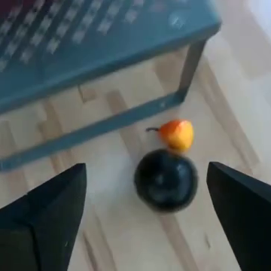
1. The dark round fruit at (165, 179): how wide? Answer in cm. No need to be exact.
It measures about 5 centimetres.
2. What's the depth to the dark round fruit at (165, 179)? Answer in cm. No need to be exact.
I'd estimate 21 centimetres.
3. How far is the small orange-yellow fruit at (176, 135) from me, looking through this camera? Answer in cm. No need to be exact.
About 23 centimetres.
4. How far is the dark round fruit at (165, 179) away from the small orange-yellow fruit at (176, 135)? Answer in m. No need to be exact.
I get 0.05 metres.
